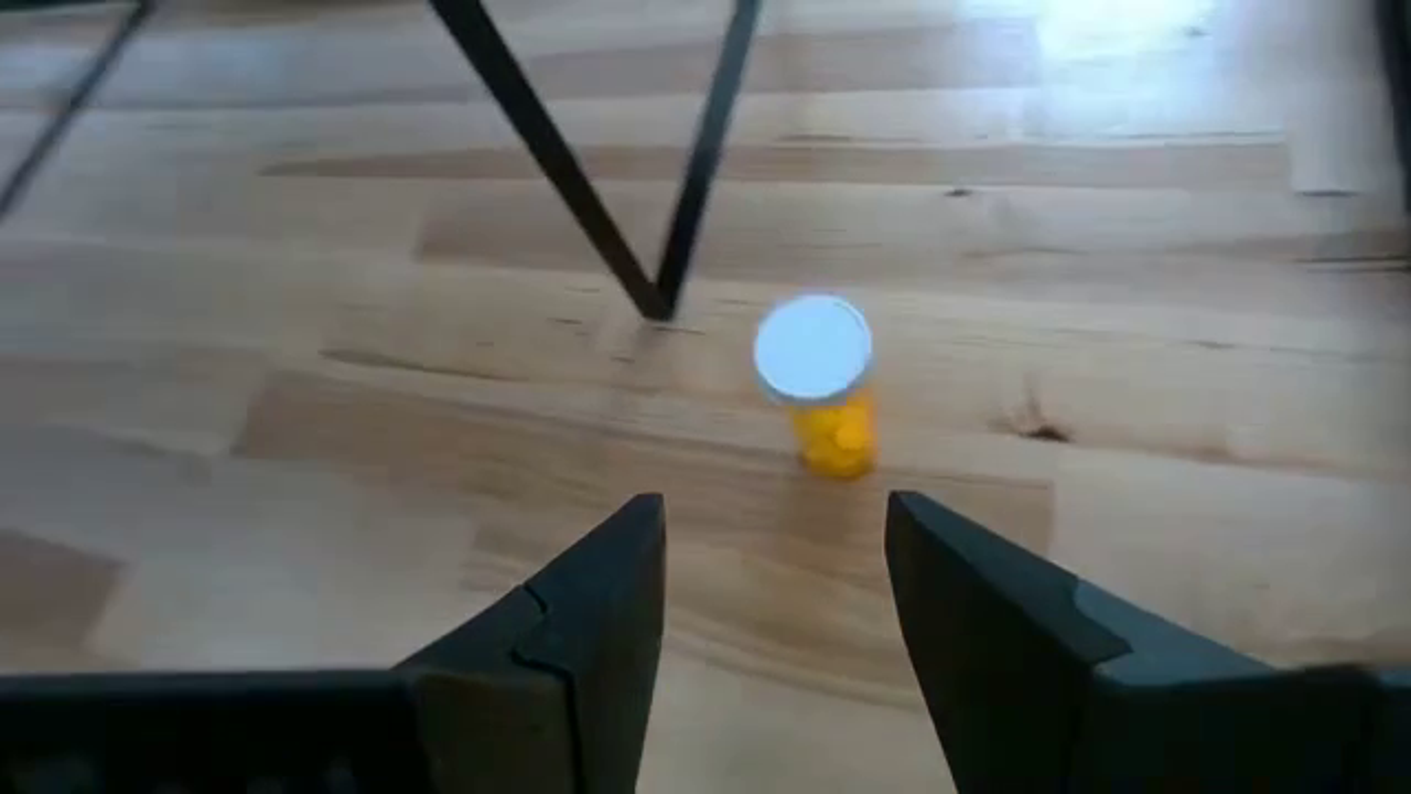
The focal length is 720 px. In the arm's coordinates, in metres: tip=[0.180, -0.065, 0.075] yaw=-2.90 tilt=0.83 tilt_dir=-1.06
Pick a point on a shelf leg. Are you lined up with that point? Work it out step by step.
Shelf leg: at (662, 301)
Spot straight below the gripper: (858, 612)
Gap right in the image ≈ -0.055 m
Gap up in the image ≈ 0.101 m
Image right, in the arm's axes = (cos(yaw), sin(yaw)) = (cos(-2.90), sin(-2.90)) = (-0.971, -0.239)
Image up, in the arm's axes = (-sin(yaw), cos(yaw)) = (0.239, -0.971)
Move = gap right * image right + gap up * image up = -0.055 * (-0.971, -0.239) + 0.101 * (0.239, -0.971) = (0.078, -0.085) m
New position = tip + move = (0.180, -0.065) + (0.078, -0.085) = (0.258, -0.150) m
Length of the move = sqrt(0.078^2 + (-0.085)^2) = 0.115 m
Lined up (within 0.02 m)? 0.115 >= 0.02, so no
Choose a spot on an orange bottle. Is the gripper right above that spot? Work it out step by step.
Orange bottle: at (821, 393)
Spot straight below the gripper: (858, 612)
Gap right in the image ≈ 0.002 m
Gap up in the image ≈ 0.037 m
Image right, in the arm's axes = (cos(yaw), sin(yaw)) = (cos(-2.90), sin(-2.90)) = (-0.971, -0.239)
Image up, in the arm's axes = (-sin(yaw), cos(yaw)) = (0.239, -0.971)
Move = gap right * image right + gap up * image up = 0.002 * (-0.971, -0.239) + 0.037 * (0.239, -0.971) = (0.007, -0.036) m
New position = tip + move = (0.180, -0.065) + (0.007, -0.036) = (0.187, -0.101) m
Length of the move = sqrt(0.007^2 + (-0.036)^2) = 0.037 m
Lined up (within 0.02 m)? 0.037 >= 0.02, so no
